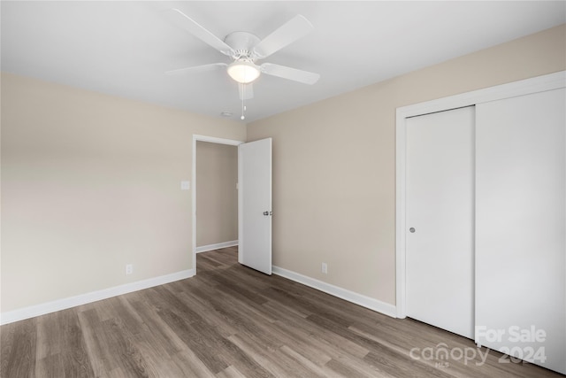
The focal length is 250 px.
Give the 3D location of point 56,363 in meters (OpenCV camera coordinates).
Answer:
(-1.73, 1.33, 1.90)

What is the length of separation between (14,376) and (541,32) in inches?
177

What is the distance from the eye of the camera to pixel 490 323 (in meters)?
2.03

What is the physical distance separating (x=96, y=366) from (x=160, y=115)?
2836 millimetres

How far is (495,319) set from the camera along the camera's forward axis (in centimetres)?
201

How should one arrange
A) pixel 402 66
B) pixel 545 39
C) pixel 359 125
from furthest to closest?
pixel 359 125
pixel 402 66
pixel 545 39

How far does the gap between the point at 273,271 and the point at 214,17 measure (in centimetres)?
331

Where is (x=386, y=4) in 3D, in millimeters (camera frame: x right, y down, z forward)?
(638, -1129, 1523)

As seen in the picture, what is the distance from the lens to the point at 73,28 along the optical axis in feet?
5.75

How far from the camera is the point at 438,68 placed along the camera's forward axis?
227 cm

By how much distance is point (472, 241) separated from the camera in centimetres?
214

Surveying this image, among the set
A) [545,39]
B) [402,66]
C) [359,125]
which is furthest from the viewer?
[359,125]

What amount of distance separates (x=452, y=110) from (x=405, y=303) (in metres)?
1.91

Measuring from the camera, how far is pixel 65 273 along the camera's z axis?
275cm

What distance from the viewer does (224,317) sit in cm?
255

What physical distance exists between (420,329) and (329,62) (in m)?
2.60

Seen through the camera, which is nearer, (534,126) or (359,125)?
(534,126)

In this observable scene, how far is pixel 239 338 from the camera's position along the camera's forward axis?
7.19 ft

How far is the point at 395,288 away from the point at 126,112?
3763 mm

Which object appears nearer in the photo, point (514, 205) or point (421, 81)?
point (514, 205)

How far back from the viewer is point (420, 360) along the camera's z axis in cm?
191

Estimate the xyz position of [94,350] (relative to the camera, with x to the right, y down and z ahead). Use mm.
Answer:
(-1558, 1328, 2049)
